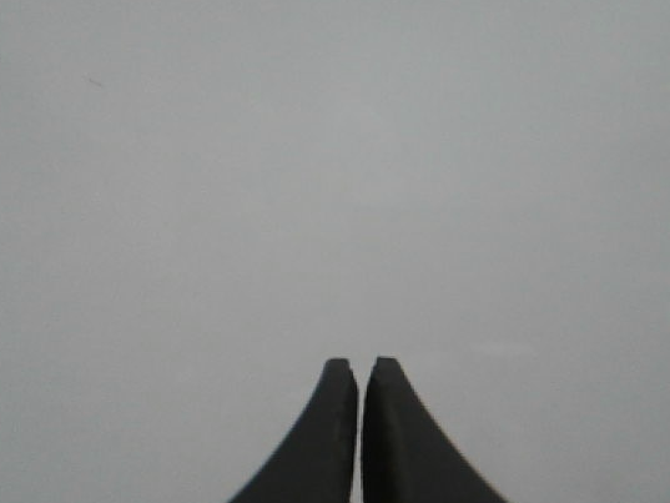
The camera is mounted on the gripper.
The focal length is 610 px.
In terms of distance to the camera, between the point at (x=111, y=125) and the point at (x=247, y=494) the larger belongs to the point at (x=111, y=125).
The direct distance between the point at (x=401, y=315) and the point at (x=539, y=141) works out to 0.112 meters.
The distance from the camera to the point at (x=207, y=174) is 0.284 meters.
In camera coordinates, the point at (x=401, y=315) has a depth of 0.290 meters.
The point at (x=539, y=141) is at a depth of 0.304 meters.
